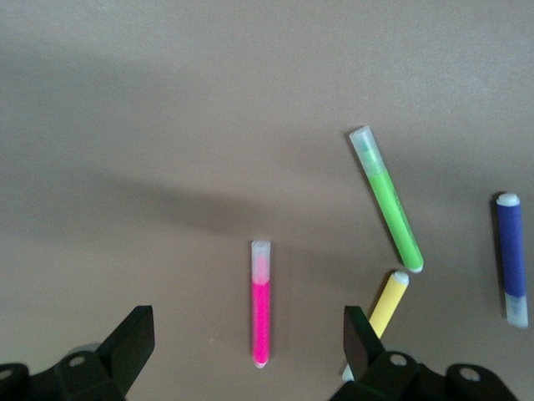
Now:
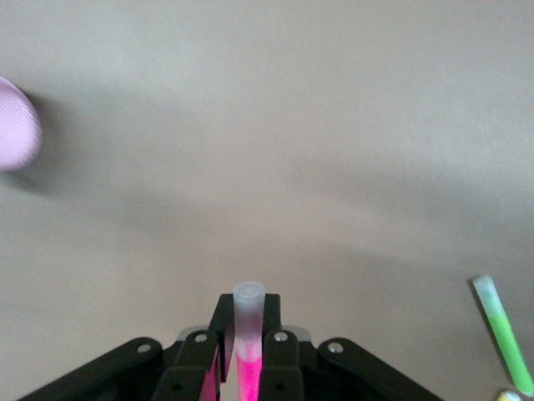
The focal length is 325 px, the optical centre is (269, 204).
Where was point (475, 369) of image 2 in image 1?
[363, 251]
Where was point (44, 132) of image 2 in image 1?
out of view
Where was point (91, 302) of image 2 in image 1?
out of view
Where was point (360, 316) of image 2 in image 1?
[221, 189]
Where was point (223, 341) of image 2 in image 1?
on the gripper
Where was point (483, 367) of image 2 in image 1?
[372, 247]
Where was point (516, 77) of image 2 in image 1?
out of view
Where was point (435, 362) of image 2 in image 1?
[318, 245]
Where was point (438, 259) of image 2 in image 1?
[307, 108]
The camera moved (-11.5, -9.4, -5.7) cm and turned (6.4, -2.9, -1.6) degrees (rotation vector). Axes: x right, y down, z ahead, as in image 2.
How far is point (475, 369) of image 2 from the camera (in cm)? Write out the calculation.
Same point in image 1: (363, 251)
Lens distortion: small
Without the rotation = (363, 251) rotated by (-6.4, 2.9, 1.6) degrees = (382, 293)
Disparity in x = 382 - 475 = -93 px
Pixels from centre = 382 - 269 = 113 px
Depth = (focal length × move right - pixels from centre × move ahead) / disparity = (325 × (-11.5) - 113 × (-5.7)) / (-93) = (-3737.5 - (-644.1)) / (-93) = -3093.4 / (-93) = 33.3 cm
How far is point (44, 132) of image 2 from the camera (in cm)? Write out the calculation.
Same point in image 1: out of view, so can't triangulate
Depth by eye ≈ 29.3 cm
